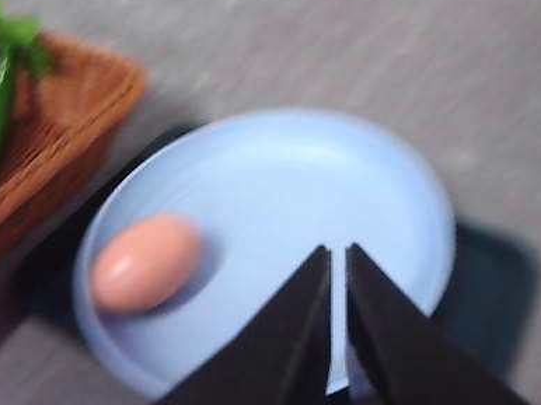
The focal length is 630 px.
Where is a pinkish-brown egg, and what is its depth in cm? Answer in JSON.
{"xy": [150, 259], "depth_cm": 32.0}
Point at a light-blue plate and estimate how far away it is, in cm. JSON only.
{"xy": [278, 182], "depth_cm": 40.8}
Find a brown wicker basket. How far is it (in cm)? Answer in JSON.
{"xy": [110, 88], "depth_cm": 41.4}
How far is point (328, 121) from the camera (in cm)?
41.8
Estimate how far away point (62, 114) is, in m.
0.44
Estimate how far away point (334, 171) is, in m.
0.41
